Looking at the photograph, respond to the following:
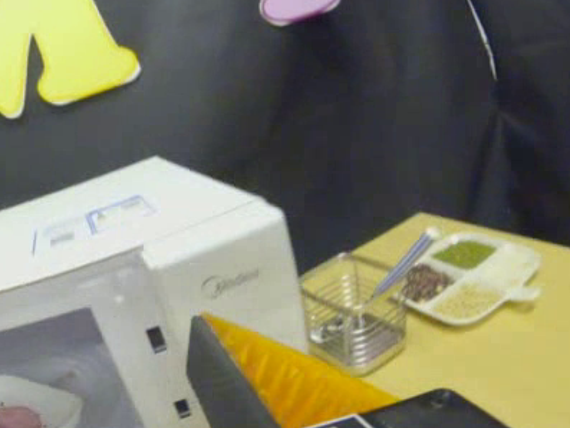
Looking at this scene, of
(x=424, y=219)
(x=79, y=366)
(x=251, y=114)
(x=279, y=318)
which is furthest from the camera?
(x=424, y=219)

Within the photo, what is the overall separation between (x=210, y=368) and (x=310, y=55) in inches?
26.93

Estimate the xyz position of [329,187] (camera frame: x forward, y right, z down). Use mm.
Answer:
(792, 77, -47)

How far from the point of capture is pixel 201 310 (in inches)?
10.14

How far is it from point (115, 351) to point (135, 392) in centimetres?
4.5

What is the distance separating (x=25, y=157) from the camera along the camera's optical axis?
55.4cm

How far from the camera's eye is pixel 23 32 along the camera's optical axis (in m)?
0.520

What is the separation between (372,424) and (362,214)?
0.750m

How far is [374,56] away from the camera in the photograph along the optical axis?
2.615 ft

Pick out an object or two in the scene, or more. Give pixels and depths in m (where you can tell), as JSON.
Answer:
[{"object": "clear square holder", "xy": [353, 315]}, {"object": "white plate", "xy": [7, 427], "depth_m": 0.339}, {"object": "white divided dish", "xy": [468, 277]}]

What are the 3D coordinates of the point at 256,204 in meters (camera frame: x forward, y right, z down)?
(0.300, -0.019, -0.007)

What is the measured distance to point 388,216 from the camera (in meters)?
0.867

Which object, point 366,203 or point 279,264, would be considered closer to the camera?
point 279,264

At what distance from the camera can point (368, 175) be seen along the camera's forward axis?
828 mm

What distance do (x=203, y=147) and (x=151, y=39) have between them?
19.5 cm

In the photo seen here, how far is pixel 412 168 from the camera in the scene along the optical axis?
2.878 feet

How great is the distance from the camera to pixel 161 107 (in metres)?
0.633

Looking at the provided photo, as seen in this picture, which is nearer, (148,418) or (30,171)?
(148,418)
